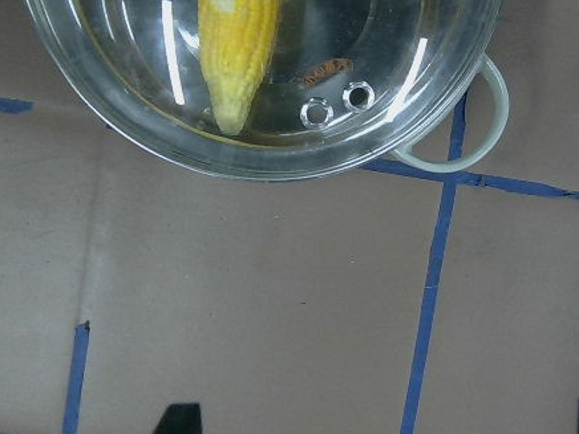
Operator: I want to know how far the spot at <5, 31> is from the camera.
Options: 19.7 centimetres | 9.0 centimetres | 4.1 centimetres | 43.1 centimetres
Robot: 43.1 centimetres
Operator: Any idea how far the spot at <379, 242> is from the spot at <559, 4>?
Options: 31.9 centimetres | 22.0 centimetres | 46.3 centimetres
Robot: 22.0 centimetres
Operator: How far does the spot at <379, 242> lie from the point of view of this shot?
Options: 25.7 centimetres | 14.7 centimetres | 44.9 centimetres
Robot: 44.9 centimetres
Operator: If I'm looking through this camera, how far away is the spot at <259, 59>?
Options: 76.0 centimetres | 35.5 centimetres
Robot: 35.5 centimetres
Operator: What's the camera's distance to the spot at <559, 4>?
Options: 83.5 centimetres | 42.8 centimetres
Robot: 42.8 centimetres
